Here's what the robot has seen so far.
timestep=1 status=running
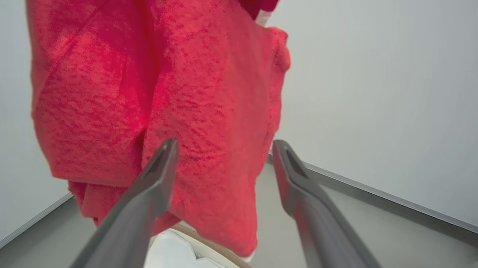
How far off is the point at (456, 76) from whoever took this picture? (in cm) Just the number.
43.8
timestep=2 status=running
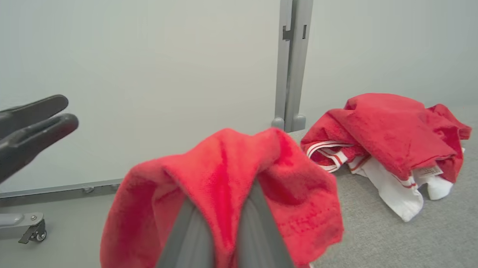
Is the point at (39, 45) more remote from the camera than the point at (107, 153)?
no
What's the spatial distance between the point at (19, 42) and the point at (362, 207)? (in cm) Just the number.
75.3
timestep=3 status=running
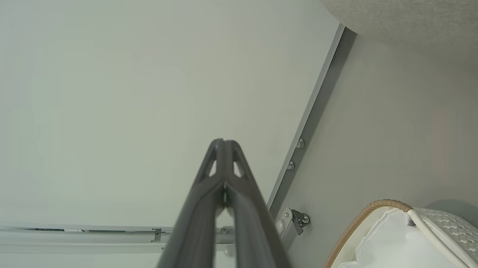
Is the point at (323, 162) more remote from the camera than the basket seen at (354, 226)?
yes
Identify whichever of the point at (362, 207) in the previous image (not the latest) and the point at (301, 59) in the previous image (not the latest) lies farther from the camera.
point at (301, 59) in the previous image (not the latest)
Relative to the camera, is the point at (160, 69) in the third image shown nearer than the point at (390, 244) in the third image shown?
no
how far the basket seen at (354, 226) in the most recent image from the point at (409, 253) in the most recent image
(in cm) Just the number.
9.9
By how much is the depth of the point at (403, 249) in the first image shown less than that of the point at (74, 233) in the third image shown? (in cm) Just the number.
16.1
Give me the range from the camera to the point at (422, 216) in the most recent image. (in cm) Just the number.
33.7
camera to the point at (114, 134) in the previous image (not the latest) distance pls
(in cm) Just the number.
65.7
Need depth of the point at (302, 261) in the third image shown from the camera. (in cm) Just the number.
81.0
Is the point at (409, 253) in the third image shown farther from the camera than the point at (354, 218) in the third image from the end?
no
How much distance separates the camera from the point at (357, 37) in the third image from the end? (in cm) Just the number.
47.6
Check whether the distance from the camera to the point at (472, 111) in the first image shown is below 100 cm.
yes
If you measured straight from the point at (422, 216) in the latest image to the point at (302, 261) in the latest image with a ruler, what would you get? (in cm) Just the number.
56.8
